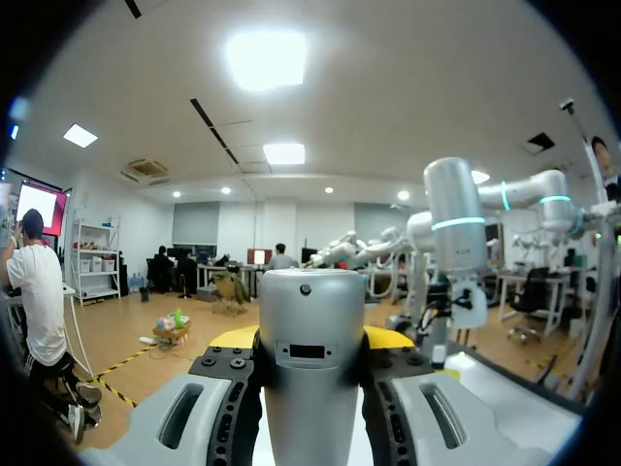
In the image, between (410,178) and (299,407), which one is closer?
(299,407)

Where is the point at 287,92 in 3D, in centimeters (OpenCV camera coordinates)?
(-27.8, -147.6, 165.9)

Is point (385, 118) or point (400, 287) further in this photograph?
point (400, 287)

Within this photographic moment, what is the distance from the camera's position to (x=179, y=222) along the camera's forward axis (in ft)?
15.182

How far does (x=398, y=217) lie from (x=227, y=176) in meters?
4.081

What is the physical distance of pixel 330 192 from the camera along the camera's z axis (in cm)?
457.6

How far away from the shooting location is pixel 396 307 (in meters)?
3.763

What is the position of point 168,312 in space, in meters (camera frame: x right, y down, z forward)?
(-2.545, 1.244, 2.733)

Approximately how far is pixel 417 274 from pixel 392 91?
1.910 m

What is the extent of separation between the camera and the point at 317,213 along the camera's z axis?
4828 mm

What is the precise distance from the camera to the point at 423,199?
15.221 feet

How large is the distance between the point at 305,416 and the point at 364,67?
6.688 ft

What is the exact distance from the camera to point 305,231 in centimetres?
476.7

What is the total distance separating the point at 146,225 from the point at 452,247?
5731 mm

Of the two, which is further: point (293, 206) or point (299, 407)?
point (293, 206)

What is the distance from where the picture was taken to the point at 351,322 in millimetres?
78

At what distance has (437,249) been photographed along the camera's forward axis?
30.1cm

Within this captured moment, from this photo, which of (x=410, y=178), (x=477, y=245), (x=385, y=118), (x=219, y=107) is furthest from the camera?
(x=410, y=178)

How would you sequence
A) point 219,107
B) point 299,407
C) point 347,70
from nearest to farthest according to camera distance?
point 299,407 → point 347,70 → point 219,107

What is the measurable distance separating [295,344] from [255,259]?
4662mm

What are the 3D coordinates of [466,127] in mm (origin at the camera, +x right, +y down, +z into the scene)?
(1907, -1425, 1783)

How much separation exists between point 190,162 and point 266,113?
6.230ft

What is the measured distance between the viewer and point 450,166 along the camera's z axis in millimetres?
268
